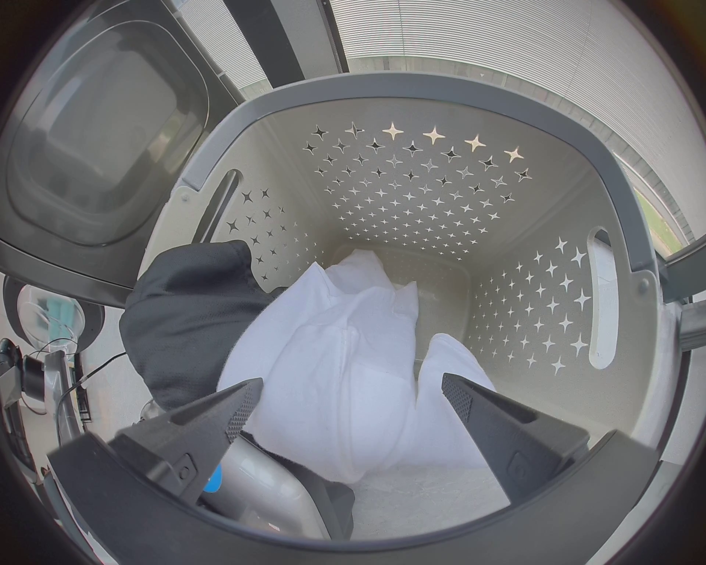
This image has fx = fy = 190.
Depth comparison between the spot at <460, 386> and the spot at <217, 158>: which is farther? -> The spot at <217, 158>
Depth comparison between the spot at <298, 155> and the spot at <189, 216>: which is farther? -> The spot at <298, 155>
Depth comparison between the spot at <257, 115> and the spot at <250, 391>: which is farther? -> The spot at <257, 115>
